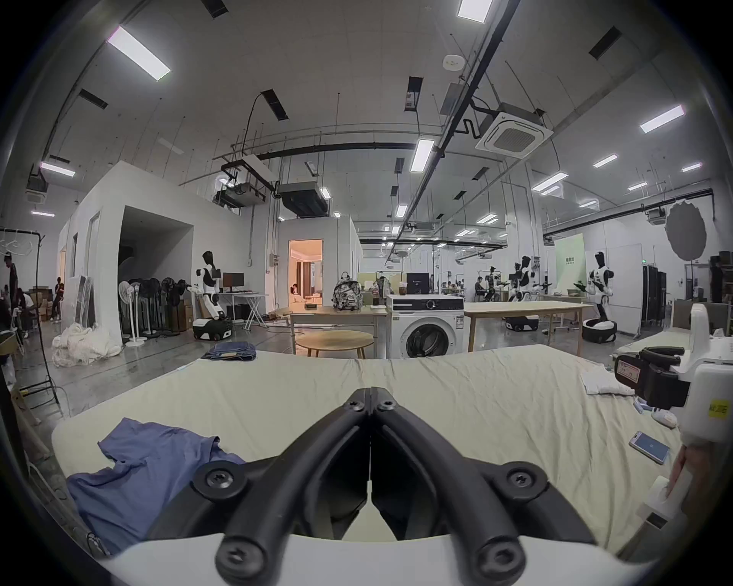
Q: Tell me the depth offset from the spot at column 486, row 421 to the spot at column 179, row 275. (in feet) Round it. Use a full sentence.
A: How much farther the spot at column 179, row 275 is than the spot at column 486, row 421 from the camera: 11 ft.
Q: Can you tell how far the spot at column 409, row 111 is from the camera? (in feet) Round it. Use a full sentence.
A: The photo places the spot at column 409, row 111 at a depth of 14 ft.
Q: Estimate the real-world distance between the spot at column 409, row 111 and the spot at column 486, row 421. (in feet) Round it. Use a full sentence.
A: The distance separating the spot at column 409, row 111 and the spot at column 486, row 421 is roughly 20 ft.
